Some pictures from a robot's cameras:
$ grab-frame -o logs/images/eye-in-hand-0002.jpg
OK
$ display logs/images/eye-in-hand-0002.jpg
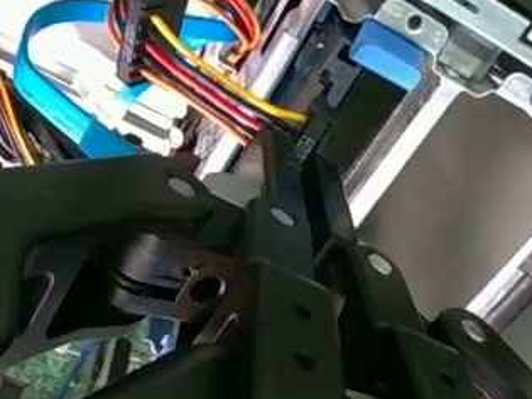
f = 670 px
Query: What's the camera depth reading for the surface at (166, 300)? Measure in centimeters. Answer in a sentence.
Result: The camera is 11.1 cm from the surface at (166, 300).
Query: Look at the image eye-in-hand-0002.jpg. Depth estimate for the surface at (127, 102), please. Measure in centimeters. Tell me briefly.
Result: Approximately 26.3 cm.
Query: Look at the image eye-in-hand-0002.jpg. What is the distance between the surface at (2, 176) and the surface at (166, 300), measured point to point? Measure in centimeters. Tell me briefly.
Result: Close to 3.4 cm.
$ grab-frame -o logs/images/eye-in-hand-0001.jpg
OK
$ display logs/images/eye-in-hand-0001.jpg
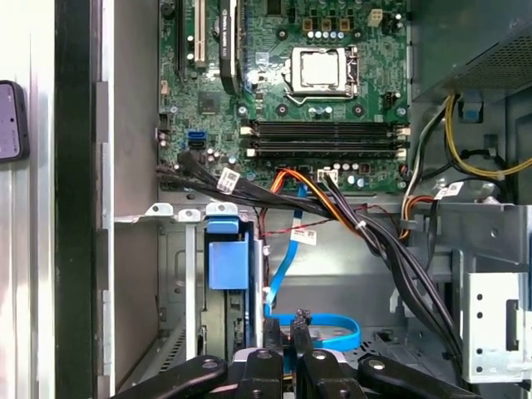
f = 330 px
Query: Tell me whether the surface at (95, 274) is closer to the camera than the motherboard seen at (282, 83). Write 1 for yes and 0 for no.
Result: 1
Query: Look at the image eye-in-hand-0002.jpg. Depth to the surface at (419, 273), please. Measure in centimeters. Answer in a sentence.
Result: The camera is 26.1 cm from the surface at (419, 273).
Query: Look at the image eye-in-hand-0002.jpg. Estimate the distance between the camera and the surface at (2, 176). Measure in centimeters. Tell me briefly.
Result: Looks like 9.3 cm.
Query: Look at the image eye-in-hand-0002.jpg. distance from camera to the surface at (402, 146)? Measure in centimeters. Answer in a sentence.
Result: That's 17.3 cm.
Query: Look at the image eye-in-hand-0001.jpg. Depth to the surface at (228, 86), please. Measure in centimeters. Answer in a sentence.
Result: The surface at (228, 86) sits about 27.7 cm away.
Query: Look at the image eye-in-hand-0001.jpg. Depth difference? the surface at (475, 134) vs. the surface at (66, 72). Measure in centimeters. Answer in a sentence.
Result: The surface at (475, 134) is farther by 17.4 cm.
